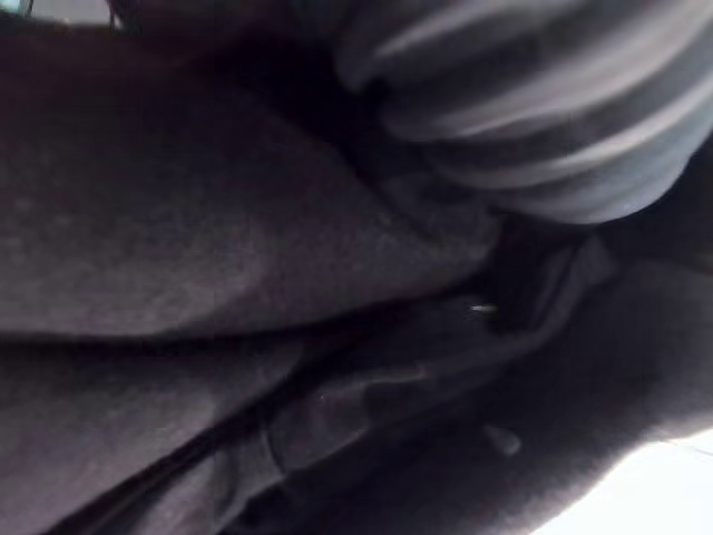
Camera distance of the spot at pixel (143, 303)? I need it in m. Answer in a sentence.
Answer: The estimated depth of the spot at pixel (143, 303) from the camera is 0.058 m.
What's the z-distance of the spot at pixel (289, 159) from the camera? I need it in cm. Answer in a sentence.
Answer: Along the camera's viewing axis, the spot at pixel (289, 159) is 6.1 cm out.
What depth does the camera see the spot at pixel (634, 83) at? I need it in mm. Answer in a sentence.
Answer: The estimated depth of the spot at pixel (634, 83) from the camera is 46 mm.
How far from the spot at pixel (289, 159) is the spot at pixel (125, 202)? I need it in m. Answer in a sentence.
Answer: The 3D distance between the spot at pixel (125, 202) and the spot at pixel (289, 159) comes to 0.028 m.
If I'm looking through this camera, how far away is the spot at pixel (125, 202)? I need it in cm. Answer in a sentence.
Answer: In this image, the depth of the spot at pixel (125, 202) is roughly 5.4 cm.
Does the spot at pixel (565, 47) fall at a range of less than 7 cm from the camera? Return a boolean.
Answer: true
